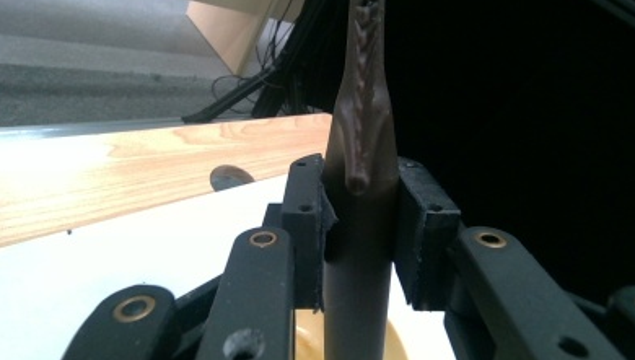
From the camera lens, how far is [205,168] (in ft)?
1.150

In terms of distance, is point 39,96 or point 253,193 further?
point 39,96

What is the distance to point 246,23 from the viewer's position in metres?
1.838

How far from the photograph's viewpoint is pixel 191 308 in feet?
0.220

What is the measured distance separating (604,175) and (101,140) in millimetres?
1101

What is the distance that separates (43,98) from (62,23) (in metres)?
0.521

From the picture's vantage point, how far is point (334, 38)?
1319 mm

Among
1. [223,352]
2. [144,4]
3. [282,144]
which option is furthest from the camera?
[144,4]

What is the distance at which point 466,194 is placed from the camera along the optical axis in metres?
1.124

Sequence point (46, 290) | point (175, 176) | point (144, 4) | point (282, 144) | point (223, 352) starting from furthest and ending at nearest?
point (144, 4) > point (282, 144) > point (175, 176) > point (46, 290) > point (223, 352)

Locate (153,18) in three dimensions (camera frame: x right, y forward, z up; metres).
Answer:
(-0.885, 1.903, 0.872)

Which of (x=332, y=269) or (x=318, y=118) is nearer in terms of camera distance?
(x=332, y=269)

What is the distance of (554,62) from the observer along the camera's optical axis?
3.006ft

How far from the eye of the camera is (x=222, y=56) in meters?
1.970

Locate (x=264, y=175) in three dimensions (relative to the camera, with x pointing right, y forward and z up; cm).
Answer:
(-5.8, 38.6, 0.5)

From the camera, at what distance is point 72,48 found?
1.443 metres

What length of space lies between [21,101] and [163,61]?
0.657 meters

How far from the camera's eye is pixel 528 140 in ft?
3.257

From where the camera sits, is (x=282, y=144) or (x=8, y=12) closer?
(x=282, y=144)

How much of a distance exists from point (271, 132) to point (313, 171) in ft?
1.167

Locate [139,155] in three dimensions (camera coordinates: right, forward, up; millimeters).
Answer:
(-162, 320, 22)

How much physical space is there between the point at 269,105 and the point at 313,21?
15.34 inches

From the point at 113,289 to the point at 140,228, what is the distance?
0.048m
